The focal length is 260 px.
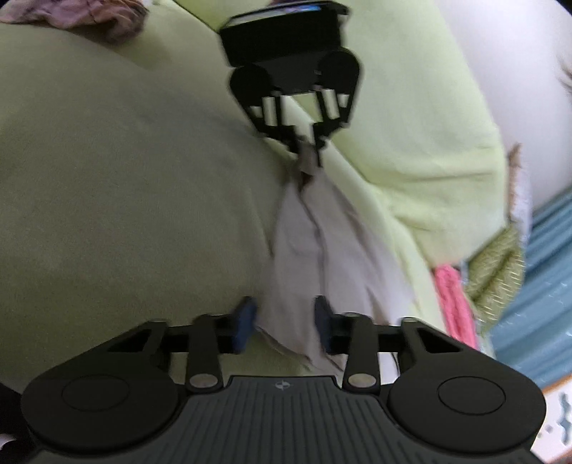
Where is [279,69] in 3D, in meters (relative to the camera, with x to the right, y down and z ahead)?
(-0.004, -0.146, 0.193)

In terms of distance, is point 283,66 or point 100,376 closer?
point 100,376

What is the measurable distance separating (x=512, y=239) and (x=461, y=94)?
598mm

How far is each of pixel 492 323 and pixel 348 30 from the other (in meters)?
1.107

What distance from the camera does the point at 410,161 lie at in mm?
670

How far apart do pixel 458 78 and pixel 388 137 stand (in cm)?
26.6

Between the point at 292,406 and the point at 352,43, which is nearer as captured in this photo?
the point at 292,406

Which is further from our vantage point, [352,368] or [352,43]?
[352,43]

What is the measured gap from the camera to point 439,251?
2.893ft

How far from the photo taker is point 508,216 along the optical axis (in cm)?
78.1

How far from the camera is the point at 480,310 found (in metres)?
0.743

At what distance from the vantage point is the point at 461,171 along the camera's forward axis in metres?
0.669

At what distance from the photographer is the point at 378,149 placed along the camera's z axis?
0.644 m

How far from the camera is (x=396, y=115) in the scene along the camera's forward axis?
0.566 meters

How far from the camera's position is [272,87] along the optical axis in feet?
0.693

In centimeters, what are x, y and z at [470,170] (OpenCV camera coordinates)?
(58.1, -22.0, 66.2)

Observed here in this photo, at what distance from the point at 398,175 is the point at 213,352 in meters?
0.771

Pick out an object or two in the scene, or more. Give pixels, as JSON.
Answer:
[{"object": "cover", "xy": [347, 256]}]
